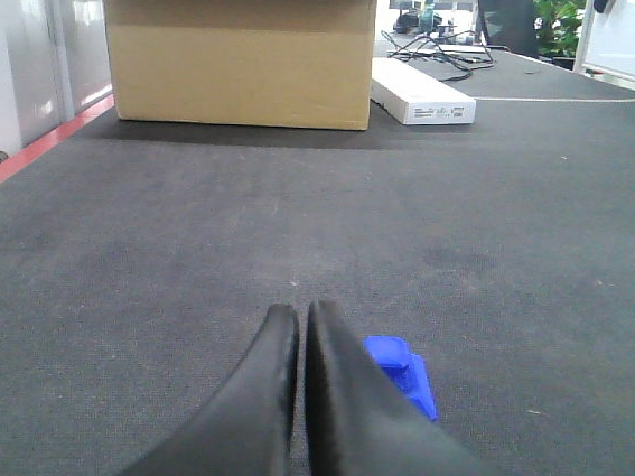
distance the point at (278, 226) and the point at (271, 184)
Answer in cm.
Just about 13.4 cm.
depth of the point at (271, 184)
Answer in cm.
72.2 cm or so.
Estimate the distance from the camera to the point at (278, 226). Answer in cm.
Close to 60.2 cm.
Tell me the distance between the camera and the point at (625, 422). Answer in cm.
It's roughly 35.8 cm from the lens.
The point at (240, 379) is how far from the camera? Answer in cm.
The depth is 8.7 cm.
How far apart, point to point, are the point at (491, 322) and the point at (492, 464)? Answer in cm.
Estimated: 15.1 cm.
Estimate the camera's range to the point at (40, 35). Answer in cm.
Looks like 92.8 cm.
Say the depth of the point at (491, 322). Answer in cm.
That's 45.2 cm.
